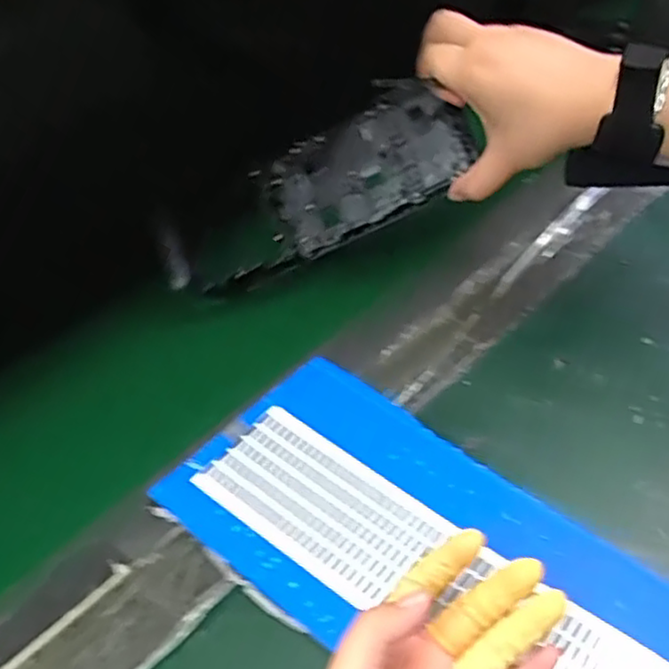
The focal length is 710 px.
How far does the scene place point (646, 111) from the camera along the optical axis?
1.241 feet

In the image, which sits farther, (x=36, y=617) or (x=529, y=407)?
(x=529, y=407)

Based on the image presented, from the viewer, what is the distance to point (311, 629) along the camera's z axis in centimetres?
33.1

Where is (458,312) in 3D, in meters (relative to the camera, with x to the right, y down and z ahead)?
(0.088, -0.014, 0.482)

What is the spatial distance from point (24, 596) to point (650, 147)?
0.412 metres

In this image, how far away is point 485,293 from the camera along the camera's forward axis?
0.493 meters

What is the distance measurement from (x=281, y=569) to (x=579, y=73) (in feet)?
1.035

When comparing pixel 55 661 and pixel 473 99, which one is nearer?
pixel 55 661

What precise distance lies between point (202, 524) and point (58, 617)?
8.0 centimetres

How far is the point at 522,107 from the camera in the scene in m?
0.409

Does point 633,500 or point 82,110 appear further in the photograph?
point 82,110

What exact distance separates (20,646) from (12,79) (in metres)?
0.694

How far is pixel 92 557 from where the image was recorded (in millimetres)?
375

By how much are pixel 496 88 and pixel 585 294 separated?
0.159 metres

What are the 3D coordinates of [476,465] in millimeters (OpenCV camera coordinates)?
(82, 75, 387)

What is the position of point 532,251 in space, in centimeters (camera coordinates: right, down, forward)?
(14.9, -6.0, 51.7)

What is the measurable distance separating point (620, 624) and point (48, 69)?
0.838 meters

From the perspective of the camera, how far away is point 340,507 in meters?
0.373

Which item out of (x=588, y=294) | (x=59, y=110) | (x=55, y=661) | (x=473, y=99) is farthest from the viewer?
(x=59, y=110)

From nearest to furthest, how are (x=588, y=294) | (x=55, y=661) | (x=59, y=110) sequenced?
(x=55, y=661), (x=588, y=294), (x=59, y=110)

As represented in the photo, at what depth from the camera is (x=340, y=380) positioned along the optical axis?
440mm

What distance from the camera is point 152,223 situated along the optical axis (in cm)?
90.1

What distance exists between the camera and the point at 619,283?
495 mm
